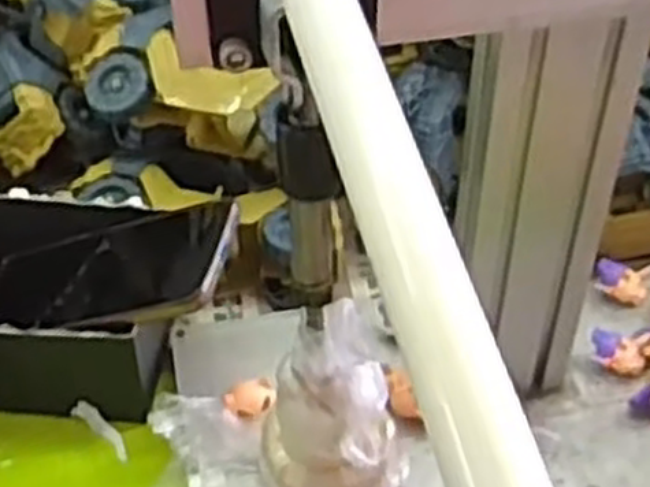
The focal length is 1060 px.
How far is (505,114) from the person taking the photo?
1.431ft

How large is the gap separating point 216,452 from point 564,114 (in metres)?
0.23

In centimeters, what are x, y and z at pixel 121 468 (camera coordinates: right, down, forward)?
(-10.7, 11.8, 54.0)

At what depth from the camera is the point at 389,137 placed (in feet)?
0.89

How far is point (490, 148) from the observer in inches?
17.68

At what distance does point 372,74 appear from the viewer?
0.28 m

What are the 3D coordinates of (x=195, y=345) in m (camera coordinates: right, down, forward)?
(-0.074, 0.058, 0.596)

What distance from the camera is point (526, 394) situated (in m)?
0.56

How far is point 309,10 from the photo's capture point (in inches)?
11.72

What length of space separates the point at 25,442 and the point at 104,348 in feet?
0.24

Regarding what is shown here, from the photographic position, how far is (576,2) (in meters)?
0.40

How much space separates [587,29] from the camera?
413 millimetres

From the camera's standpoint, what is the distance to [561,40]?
0.41 m

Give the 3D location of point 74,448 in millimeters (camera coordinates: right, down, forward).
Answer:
(-133, 109, 549)
